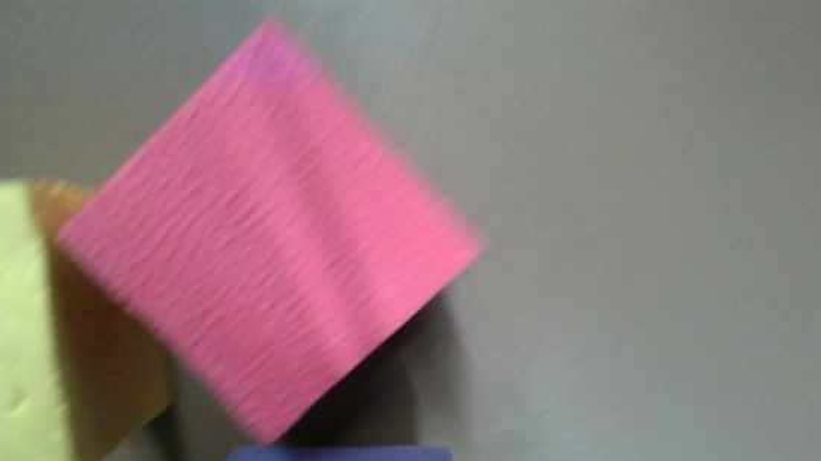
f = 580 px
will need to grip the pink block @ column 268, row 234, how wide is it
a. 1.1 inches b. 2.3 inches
b
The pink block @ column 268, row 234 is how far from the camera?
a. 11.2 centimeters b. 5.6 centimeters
a
